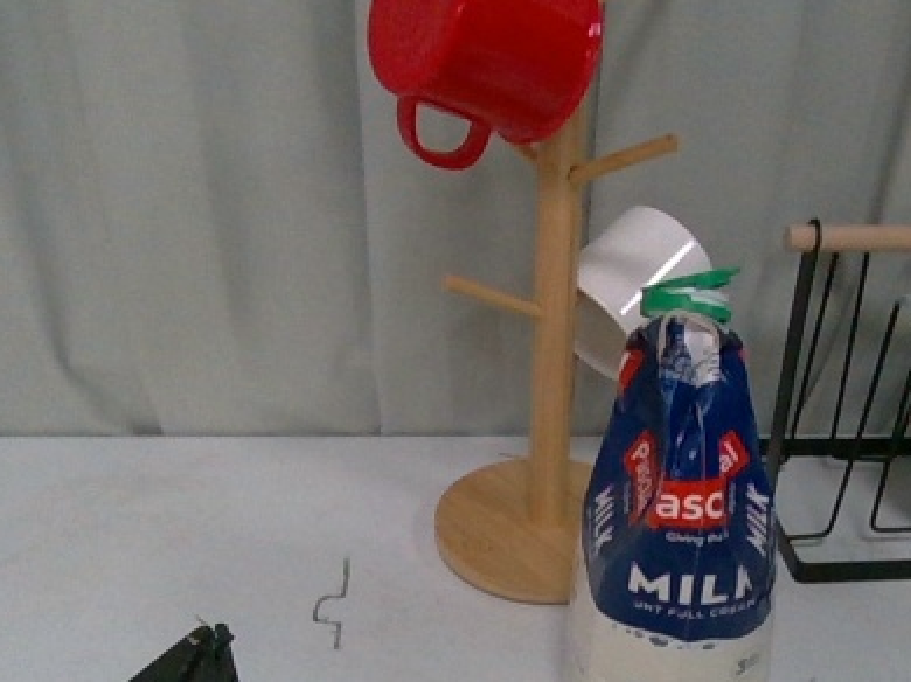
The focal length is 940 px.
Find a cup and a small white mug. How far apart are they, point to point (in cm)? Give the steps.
Cup: pixel (484, 33), depth ≈ 33.8 cm
Small white mug: pixel (645, 248), depth ≈ 47.0 cm
Gap in the image plane ≈ 9.3 cm
Depth gap = 47.0 - 33.8 = 13.2 cm
Distance = √(gap in the image plane² + depth gap²) = √(9.3² + 13.2²) = 16.1 cm
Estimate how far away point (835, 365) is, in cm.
57.1
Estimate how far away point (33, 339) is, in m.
0.558
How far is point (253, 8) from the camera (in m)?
0.453
